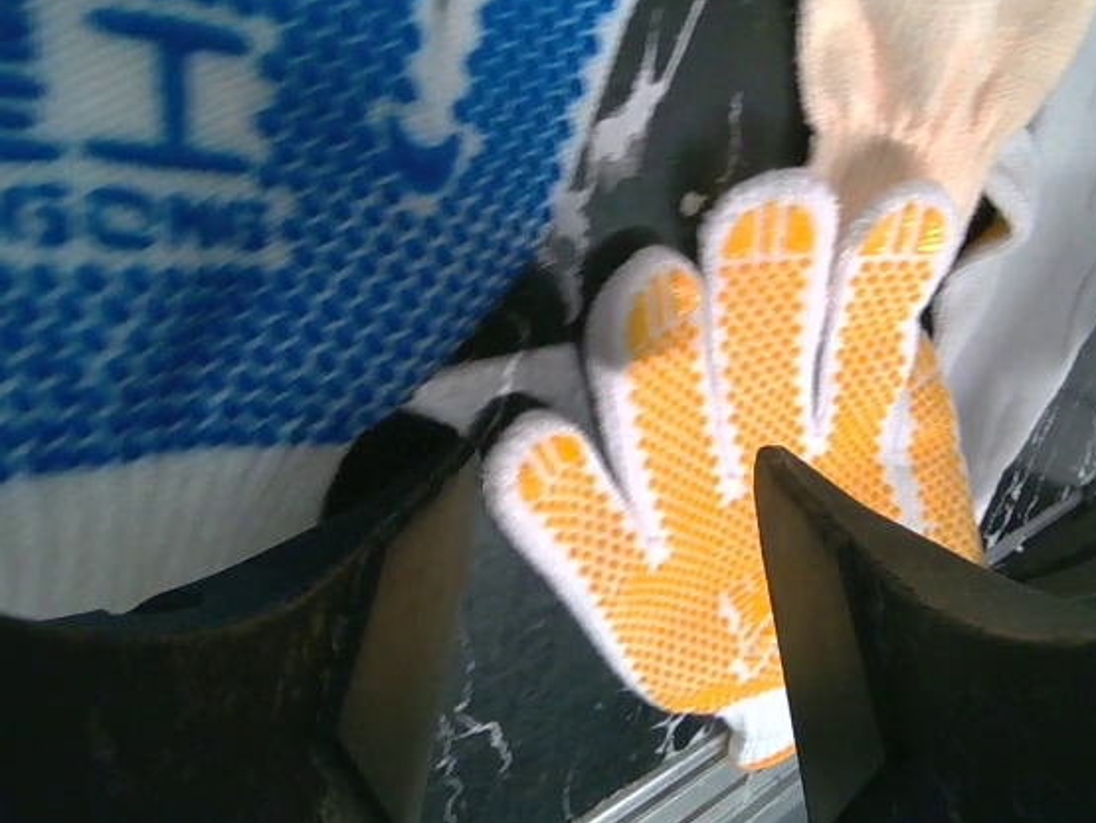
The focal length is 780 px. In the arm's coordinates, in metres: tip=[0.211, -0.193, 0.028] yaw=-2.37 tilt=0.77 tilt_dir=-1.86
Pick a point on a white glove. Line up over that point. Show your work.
White glove: pixel (1021, 303)
Going straight down, the gripper lands at: (573, 432)
Gap right in the image ~ 0.207 m
Gap up in the image ~ -0.034 m (as if seen from straight overhead; perspective puts the point's pixel above the landing spot)
Image right, in the arm's axes = (cos(yaw), sin(yaw)) = (cos(-2.37), sin(-2.37)) = (-0.717, -0.697)
Image up, in the arm's axes = (-sin(yaw), cos(yaw)) = (0.697, -0.717)
Move = gap right * image right + gap up * image up = 0.207 * (-0.717, -0.697) + (-0.034) * (0.697, -0.717) = (-0.172, -0.120) m
New position = tip + move = (0.211, -0.193) + (-0.172, -0.120) = (0.039, -0.313) m
Distance to move = sqrt((-0.172)**2 + (-0.120)**2) = 0.210 m
Lined up before moving (within 0.02 m)? 0.210 >= 0.02, so no
